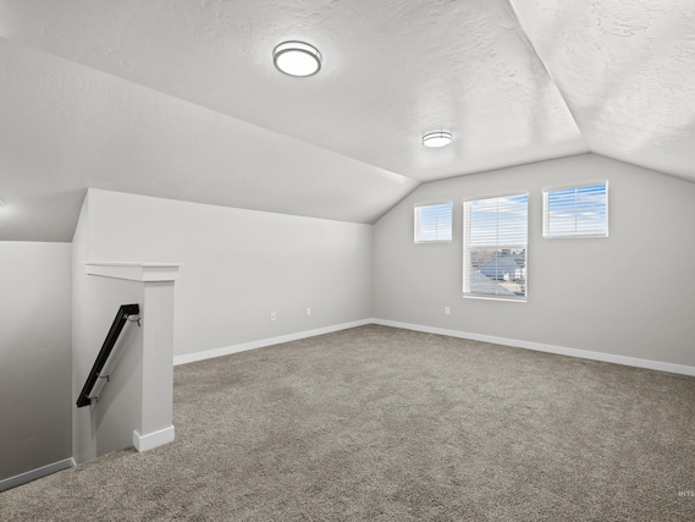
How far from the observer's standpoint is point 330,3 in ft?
5.77

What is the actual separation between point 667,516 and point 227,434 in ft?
8.01

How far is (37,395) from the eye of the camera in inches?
157

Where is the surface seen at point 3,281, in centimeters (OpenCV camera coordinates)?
(-361, 22, 373)

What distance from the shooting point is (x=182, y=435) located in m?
2.40

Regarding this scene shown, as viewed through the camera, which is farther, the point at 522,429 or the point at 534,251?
the point at 534,251

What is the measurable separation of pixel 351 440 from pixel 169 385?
1.26m

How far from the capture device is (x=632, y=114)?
257 cm

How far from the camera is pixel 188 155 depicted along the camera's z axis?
3513 millimetres

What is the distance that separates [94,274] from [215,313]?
1443 mm

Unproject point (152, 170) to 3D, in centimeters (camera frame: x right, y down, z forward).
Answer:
(-193, -89, 351)

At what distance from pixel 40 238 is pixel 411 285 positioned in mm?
4908

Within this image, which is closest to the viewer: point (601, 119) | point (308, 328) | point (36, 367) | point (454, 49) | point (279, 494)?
point (279, 494)

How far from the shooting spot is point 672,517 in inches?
63.9

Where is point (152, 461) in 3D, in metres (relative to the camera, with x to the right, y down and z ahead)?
(-1.14, 1.17, 2.08)

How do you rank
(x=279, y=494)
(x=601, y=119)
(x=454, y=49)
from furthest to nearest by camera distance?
(x=601, y=119), (x=454, y=49), (x=279, y=494)

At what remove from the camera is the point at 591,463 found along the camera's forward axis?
2.05 metres

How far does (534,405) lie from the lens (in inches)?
114

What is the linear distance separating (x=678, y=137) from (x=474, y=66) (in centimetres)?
171

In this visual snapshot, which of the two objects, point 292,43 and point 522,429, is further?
point 522,429

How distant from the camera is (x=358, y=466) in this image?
204cm

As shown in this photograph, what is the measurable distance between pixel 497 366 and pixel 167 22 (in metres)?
4.16

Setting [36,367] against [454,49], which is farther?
[36,367]
